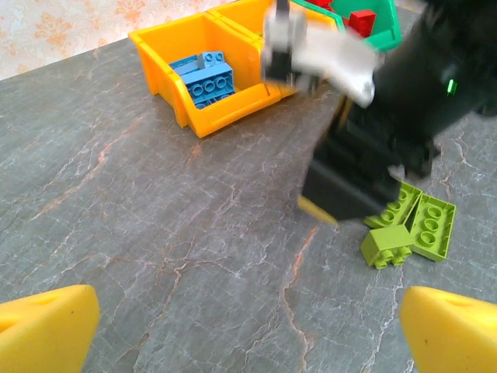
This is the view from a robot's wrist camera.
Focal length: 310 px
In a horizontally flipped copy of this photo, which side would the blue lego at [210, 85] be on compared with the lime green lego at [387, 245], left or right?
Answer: right
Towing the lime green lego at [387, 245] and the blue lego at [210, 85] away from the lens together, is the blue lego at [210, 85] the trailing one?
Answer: no
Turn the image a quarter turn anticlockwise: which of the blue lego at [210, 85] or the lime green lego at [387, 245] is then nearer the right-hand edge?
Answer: the lime green lego
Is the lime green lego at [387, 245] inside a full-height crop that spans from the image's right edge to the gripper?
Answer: yes
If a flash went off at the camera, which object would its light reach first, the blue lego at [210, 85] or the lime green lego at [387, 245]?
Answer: the lime green lego
